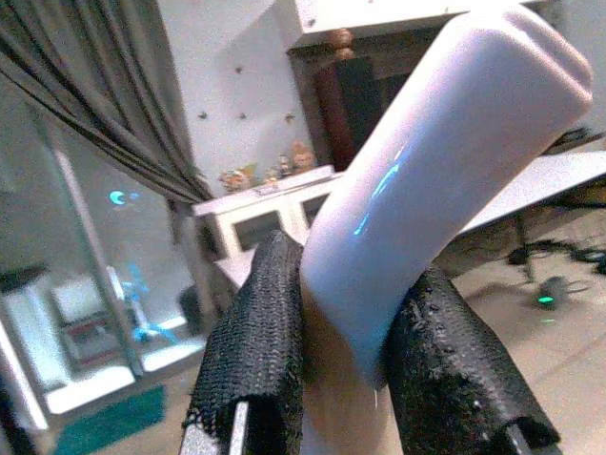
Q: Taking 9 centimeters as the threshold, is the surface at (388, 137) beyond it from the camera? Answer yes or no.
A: No.
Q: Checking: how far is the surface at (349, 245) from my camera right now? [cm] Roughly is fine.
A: About 7 centimeters.
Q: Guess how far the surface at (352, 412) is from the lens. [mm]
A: About 83 millimeters.
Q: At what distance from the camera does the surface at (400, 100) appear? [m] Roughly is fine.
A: About 0.07 meters.
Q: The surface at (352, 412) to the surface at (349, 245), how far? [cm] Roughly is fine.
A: About 4 centimeters.
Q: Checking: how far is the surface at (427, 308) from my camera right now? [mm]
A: About 66 millimeters.
